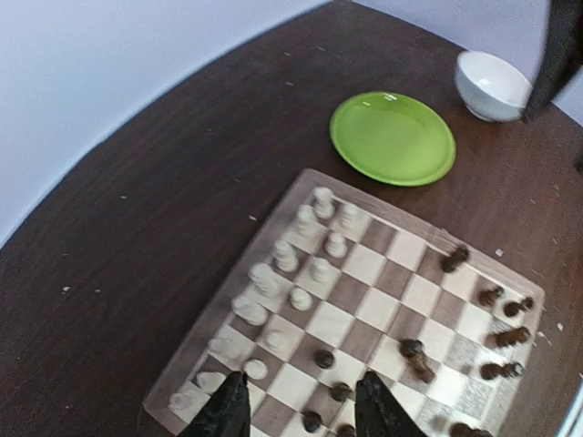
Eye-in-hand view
Q1. Which way to the board at pixel (387,293) from the tool tip, left or right? Tell me briefly.
A1. I'm going with right.

Q2. If I'm the end effector, what's the offset to the round green plate at pixel (389,136) from my fingertips? Use a full sentence.
A2. Move the gripper 10.5 centimeters right, 4.2 centimeters up and 30.8 centimeters forward.

Q3. Say whether the dark pawn at pixel (458,257) is less than 40 centimeters from the pincer tips.
A3. yes

Q4. Camera-to-board at pixel (387,293) range? Tell me briefly.
A4. About 25.3 centimeters from the camera.

